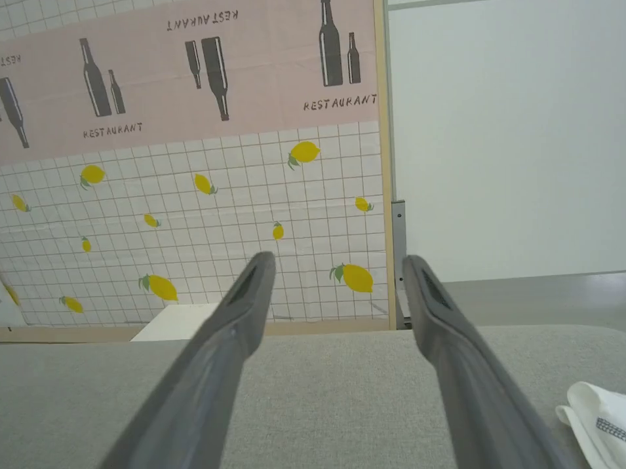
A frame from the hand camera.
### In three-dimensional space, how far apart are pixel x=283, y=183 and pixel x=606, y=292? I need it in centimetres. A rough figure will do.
110

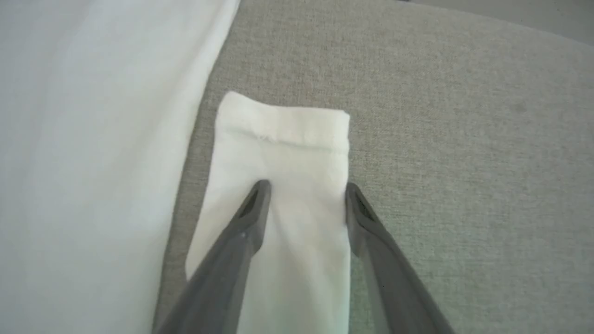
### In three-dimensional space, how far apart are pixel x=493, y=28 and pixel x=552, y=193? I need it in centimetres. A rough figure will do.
11

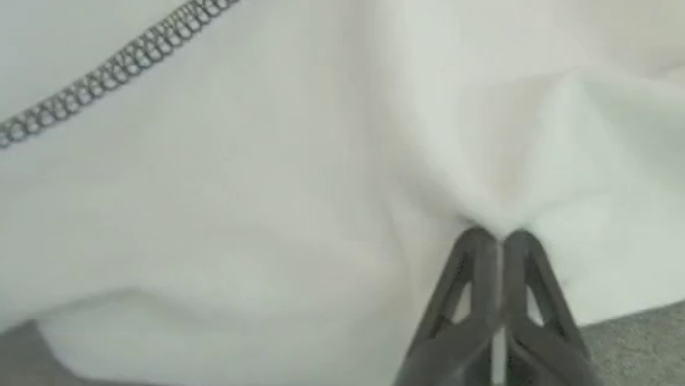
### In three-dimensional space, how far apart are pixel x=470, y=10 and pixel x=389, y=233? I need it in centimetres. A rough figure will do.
5

